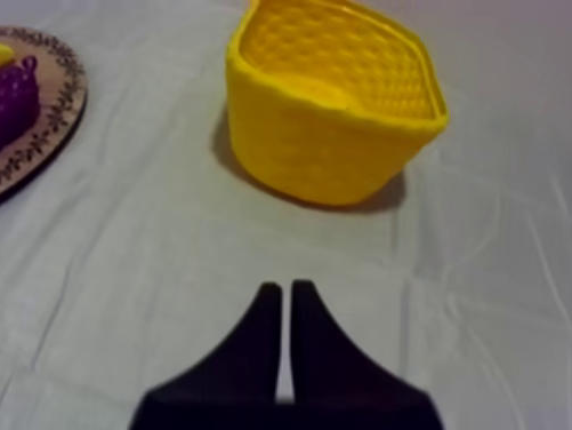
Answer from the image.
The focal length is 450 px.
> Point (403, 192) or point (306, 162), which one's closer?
Point (306, 162)
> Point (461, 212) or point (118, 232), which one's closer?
Point (118, 232)
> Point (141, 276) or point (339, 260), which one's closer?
Point (141, 276)
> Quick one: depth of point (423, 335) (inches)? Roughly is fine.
~13 in
